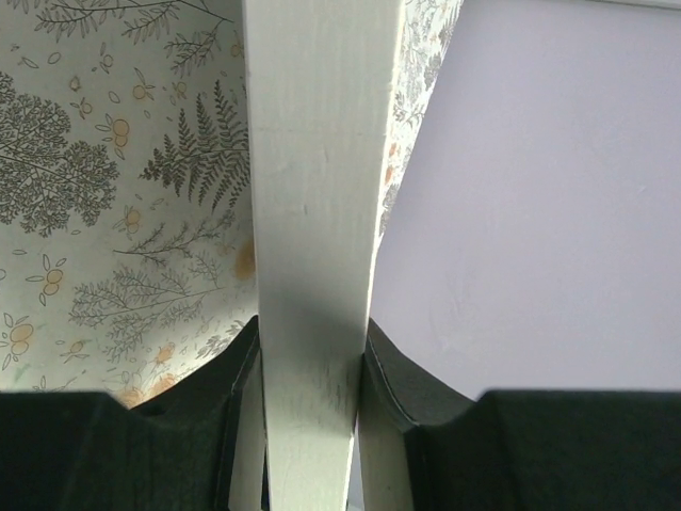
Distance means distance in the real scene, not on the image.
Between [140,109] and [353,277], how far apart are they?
23.2 cm

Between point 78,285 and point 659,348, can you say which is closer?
point 78,285

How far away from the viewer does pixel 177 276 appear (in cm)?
35.7

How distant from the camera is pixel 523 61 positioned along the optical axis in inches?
29.03

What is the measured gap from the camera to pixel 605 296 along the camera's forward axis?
0.71 meters

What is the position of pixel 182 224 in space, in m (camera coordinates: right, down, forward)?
(-0.120, -0.023, 0.343)

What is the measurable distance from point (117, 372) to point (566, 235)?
0.66 meters

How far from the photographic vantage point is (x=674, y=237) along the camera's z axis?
2.204 ft

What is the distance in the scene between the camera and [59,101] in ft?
0.76

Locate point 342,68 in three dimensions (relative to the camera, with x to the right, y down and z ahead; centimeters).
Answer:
(0.0, -3.3, 8.1)

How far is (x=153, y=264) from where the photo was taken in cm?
33.0

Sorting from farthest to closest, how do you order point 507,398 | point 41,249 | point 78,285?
1. point 78,285
2. point 41,249
3. point 507,398

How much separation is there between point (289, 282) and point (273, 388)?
3.3 centimetres

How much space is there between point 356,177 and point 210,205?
294 millimetres

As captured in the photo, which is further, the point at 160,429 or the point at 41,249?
the point at 41,249

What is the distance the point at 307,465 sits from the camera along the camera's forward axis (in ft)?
0.44

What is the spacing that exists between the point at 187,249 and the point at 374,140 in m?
0.30

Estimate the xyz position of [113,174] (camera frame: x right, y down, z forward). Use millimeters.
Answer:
(-139, -49, 274)

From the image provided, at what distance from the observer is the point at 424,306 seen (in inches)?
32.43

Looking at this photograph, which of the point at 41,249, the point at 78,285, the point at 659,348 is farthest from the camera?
the point at 659,348

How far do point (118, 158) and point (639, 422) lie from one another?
0.969 ft

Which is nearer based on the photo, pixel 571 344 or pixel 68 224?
pixel 68 224

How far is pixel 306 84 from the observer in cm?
8.2
